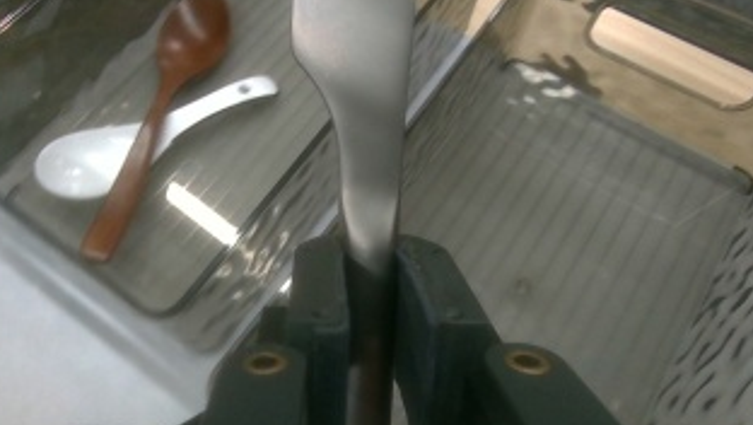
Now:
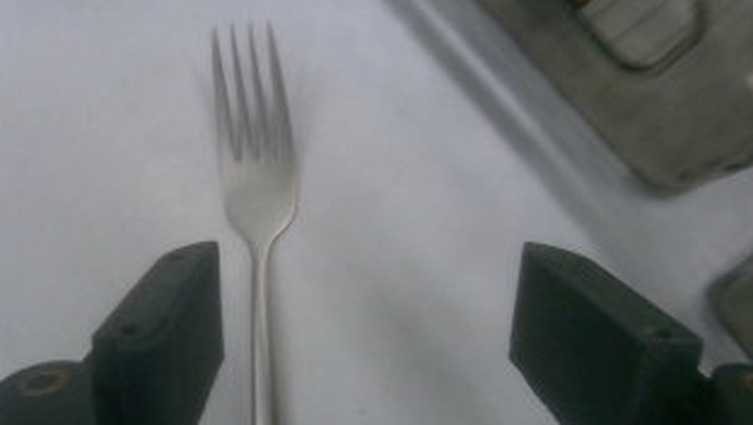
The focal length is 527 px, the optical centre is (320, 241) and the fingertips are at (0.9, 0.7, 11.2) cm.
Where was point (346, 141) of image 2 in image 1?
[1, 378]
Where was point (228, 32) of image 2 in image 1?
out of view
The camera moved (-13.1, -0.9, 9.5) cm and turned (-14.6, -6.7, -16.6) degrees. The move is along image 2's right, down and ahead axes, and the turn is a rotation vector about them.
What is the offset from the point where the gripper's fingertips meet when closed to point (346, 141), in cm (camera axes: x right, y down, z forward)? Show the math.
Same point in image 1: (1, 378)
Lens distortion: small
Without the rotation = (1, 378) rotated by (14.6, 6.7, 16.6) degrees = (78, 158)
Shift in x = 78 - 346 = -268 px
Pixels from centre = 78 - 320 = -242 px
Depth = (focal length × move right - pixels from centre × move ahead) / shift = (527 × (-13.1) - (-242) × 9.5) / (-268) = (-6903.7 - (-2299)) / (-268) = -4604.7 / (-268) = 17.2 cm
Right of the camera = (x - centre x) × depth / focal length = (346 - 320) × 17.2 / 527 = 0.8 cm
Down from the camera = (y - centre y) × depth / focal length = (141 - 241) × 17.2 / 527 = -3.3 cm
Offset = (right, down, depth) - fingertips = (0.8, -3.3, 17.2) - (0.9, 0.7, 11.2) = (-0.1, -4.0, 6.0) cm
Would closing now pinch that exact spot? no
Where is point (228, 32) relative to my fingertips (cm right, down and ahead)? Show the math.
Same point in image 1: out of view, so can't triangulate
Depth ≈ 17.8 cm
Right of the camera = (x - centre x) × depth / focal length = (228 - 320) × 17.8 / 527 = -3.1 cm
Down from the camera = (y - centre y) × depth / focal length = (32 - 241) × 17.8 / 527 = -7.1 cm
Offset = (right, down, depth) - fingertips = (-3.1, -7.1, 17.8) - (0.9, 0.7, 11.2) = (-4.0, -7.8, 6.6) cm
Would closing now pinch that exact spot? no
